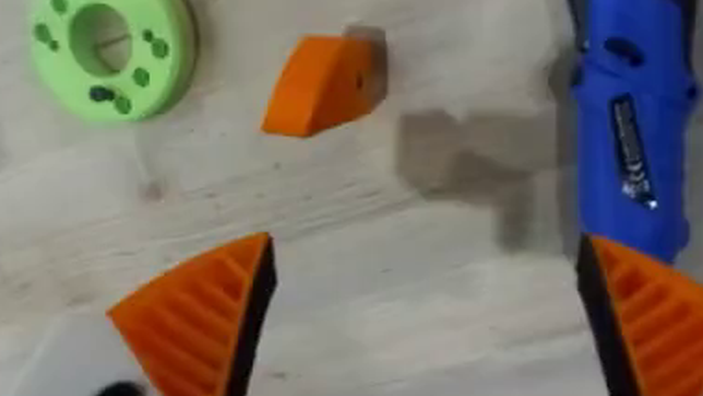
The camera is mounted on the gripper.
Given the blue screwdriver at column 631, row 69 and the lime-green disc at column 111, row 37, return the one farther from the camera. the lime-green disc
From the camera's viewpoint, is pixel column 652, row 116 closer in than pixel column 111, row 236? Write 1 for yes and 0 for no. 1
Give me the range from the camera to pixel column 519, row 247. 34.7 centimeters
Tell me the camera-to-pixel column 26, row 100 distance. 41.9 centimeters
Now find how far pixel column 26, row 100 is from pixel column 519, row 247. 29.8 centimeters
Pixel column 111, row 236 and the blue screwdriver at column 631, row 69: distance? 30.9 centimeters
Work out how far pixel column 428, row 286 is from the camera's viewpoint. 36.8 centimeters
